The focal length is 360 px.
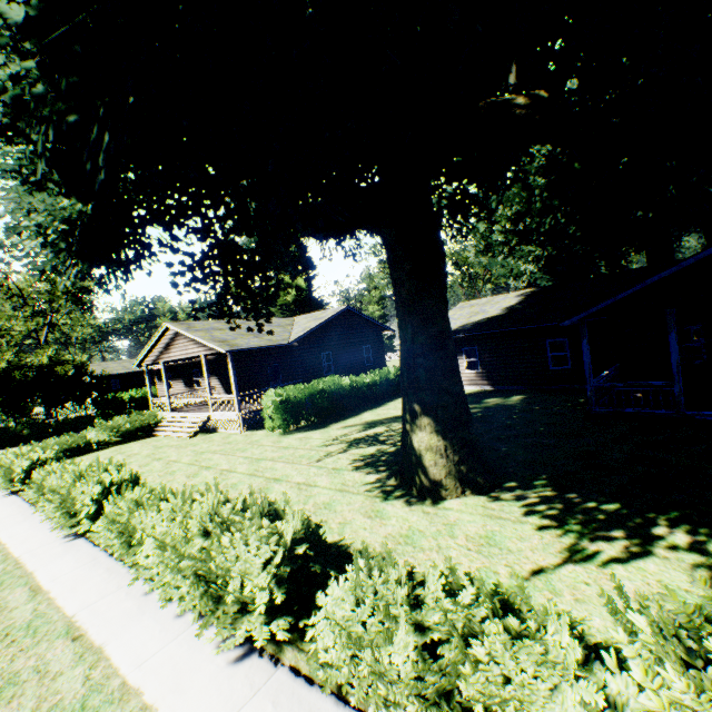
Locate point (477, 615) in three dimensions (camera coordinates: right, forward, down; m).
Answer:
(1.33, 3.90, 2.84)

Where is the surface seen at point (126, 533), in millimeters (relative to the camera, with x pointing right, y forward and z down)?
(-4986, 7727, 3851)

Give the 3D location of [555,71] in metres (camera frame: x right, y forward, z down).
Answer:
(3.14, 5.59, -4.46)

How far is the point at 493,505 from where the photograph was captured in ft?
25.6

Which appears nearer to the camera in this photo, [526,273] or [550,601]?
[550,601]

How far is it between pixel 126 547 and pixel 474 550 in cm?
726

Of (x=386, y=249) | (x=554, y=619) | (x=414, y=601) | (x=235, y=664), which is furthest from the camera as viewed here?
(x=386, y=249)

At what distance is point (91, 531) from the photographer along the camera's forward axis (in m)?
9.21

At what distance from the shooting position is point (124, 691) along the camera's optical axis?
4.40 meters

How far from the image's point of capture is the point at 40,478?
1266cm

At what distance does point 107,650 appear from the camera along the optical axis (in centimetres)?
512

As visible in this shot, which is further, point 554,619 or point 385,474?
point 385,474

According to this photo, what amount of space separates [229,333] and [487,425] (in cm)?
1526

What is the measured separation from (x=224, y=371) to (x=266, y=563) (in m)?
24.4

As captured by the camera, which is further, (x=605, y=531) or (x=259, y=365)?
(x=259, y=365)

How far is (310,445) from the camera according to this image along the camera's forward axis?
14766mm

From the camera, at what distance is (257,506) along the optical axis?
19.5 ft

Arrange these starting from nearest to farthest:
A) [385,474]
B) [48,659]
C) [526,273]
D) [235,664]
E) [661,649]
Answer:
[661,649]
[235,664]
[48,659]
[385,474]
[526,273]

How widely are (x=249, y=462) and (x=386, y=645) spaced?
10.7 metres

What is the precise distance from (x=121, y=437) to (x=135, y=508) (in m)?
15.8

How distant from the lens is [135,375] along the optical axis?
200 ft

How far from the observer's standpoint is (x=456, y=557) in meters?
6.21

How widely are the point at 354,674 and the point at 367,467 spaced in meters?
6.96
